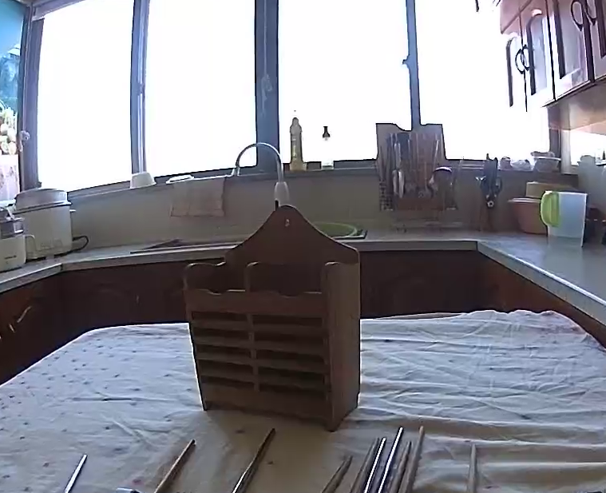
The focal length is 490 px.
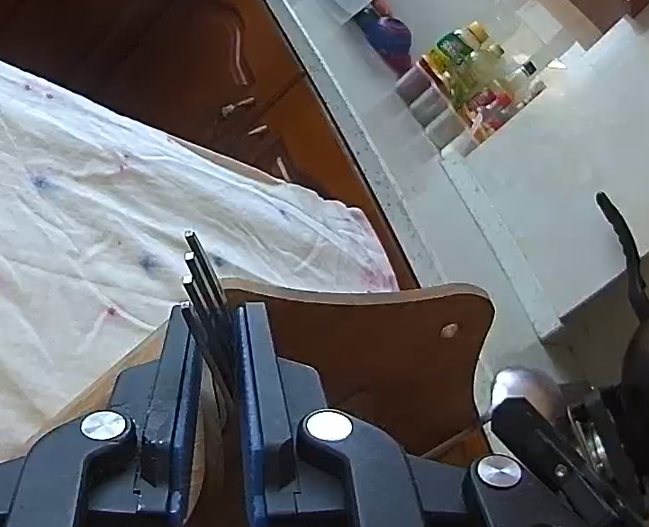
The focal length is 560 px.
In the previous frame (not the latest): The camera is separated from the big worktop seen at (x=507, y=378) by 0.46 m.
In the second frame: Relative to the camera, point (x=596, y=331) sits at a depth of 0.86 m.
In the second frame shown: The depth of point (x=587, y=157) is 0.83 m.
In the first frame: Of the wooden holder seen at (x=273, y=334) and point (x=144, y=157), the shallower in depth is the wooden holder seen at (x=273, y=334).
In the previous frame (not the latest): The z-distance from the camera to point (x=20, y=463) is 0.34 m.
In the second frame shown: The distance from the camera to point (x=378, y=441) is 0.08 m.
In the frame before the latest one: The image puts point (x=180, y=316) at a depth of 1.58 m.
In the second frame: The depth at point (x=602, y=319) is 0.84 m.
